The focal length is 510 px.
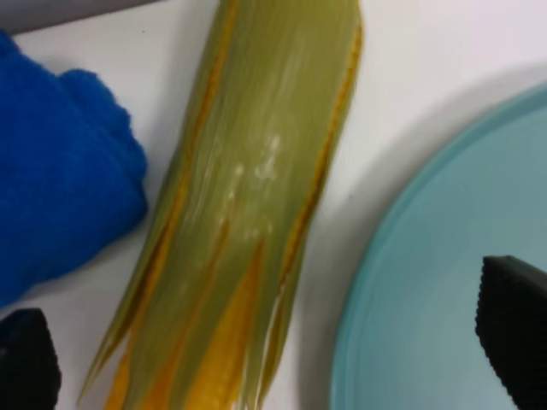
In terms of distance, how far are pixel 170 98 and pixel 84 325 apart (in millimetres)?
88

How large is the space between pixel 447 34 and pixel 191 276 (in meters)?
0.134

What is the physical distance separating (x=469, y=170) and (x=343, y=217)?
4.7cm

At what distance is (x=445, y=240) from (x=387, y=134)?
1.76 inches

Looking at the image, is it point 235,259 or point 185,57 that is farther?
point 185,57

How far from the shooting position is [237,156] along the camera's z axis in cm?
14.3

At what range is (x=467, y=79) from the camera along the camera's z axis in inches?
7.67

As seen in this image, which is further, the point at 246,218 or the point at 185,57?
the point at 185,57

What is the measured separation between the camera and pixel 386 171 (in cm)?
19.2

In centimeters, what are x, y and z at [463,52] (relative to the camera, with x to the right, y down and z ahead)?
(7.2, -5.9, 19.6)

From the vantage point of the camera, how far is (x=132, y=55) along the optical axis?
19.7cm

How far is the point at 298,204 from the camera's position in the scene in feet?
0.500

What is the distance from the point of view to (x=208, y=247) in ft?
0.465

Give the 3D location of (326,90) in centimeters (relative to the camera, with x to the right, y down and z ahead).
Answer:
(1.6, -3.5, 15.2)

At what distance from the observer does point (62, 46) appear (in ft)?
0.648

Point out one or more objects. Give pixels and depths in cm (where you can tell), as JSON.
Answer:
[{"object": "cloth", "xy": [51, 196]}, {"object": "plate", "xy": [427, 299], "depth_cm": 17.7}, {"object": "husked corn", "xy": [247, 213], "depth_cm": 14.3}]

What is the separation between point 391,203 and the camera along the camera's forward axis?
18.7 cm
